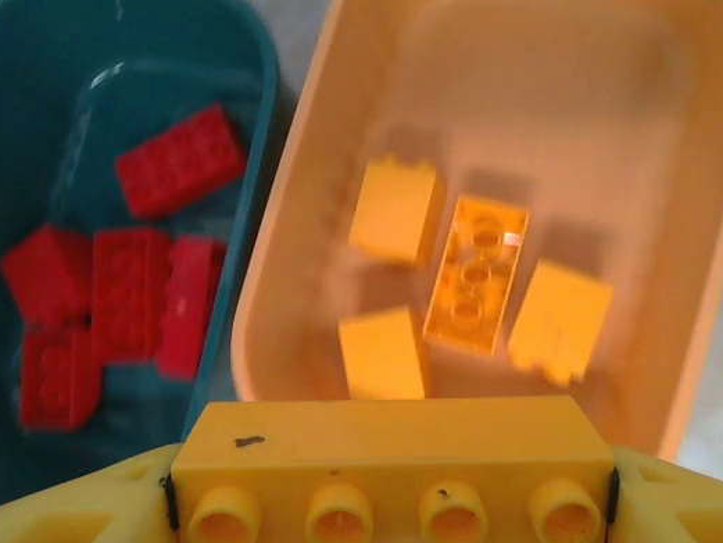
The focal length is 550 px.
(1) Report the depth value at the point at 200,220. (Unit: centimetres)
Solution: 29.6
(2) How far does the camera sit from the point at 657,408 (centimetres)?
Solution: 18.4
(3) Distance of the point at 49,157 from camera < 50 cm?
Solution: Yep.
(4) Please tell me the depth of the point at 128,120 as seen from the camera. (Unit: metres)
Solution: 0.314
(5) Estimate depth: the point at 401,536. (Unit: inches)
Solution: 3.1
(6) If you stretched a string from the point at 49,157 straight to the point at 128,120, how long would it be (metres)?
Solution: 0.048
